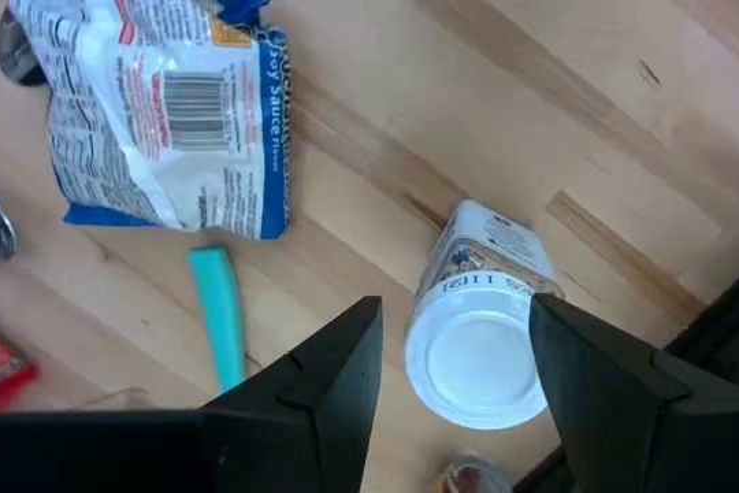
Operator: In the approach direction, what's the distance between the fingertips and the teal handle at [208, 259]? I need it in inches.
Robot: Approx. 4.6 in
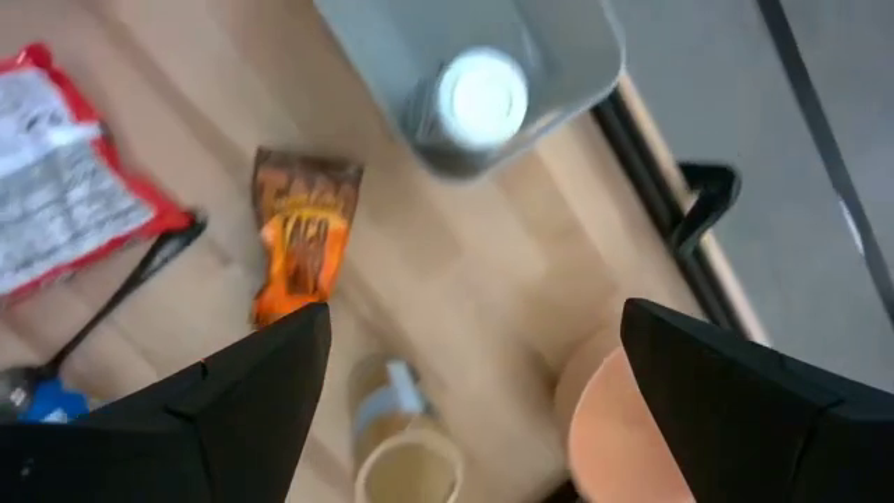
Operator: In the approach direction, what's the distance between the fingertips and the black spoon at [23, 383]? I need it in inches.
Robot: Approx. 5.4 in
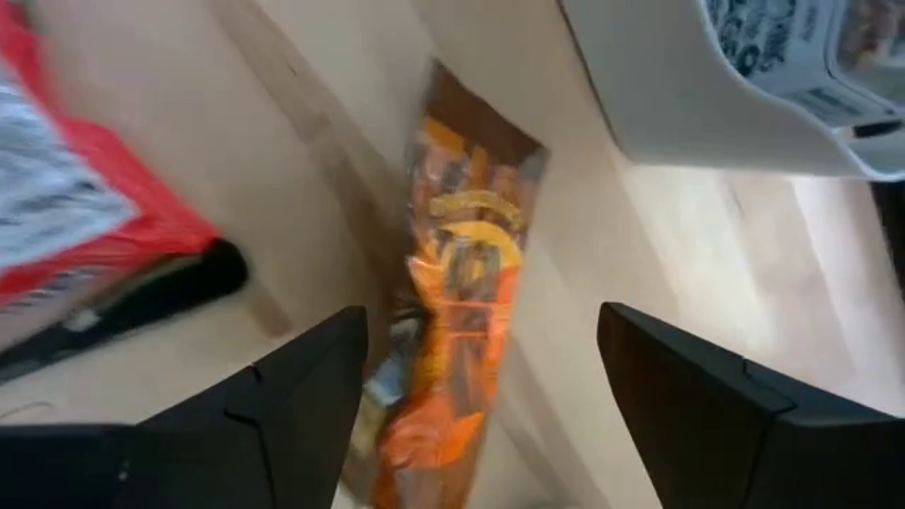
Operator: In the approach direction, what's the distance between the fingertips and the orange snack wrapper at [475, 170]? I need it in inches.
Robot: Approx. 1.4 in
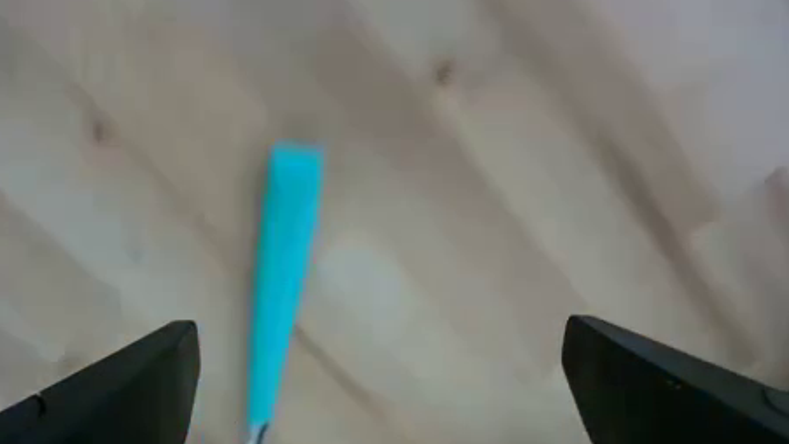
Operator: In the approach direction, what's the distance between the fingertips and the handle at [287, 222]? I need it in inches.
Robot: Approx. 3.7 in
